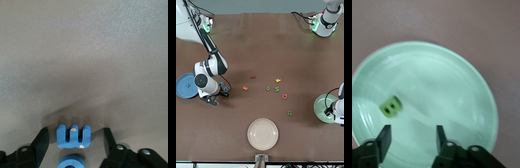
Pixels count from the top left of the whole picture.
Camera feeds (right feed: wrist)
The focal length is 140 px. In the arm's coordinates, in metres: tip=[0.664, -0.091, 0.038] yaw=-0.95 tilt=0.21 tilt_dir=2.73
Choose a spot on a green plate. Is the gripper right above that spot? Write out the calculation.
Green plate: at (448, 91)
Going straight down, the gripper lands at: (419, 122)
Error right in the picture ≈ 0.042 m
Error up in the picture ≈ 0.050 m
Picture right, in the arm's axes = (cos(yaw), sin(yaw)) = (cos(-0.95), sin(-0.95)) = (0.582, -0.813)
Picture up, in the arm's axes = (-sin(yaw), cos(yaw)) = (0.813, 0.582)
Move = error right * picture right + error up * picture up = 0.042 * (0.582, -0.813) + 0.050 * (0.813, 0.582) = (0.065, -0.005) m
Target = tip + move = (0.664, -0.091) + (0.065, -0.005) = (0.729, -0.096) m
Distance to move = sqrt(0.065^2 + (-0.005)^2) = 0.065 m
Lined up (within 0.02 m)? 0.065 >= 0.02, so no
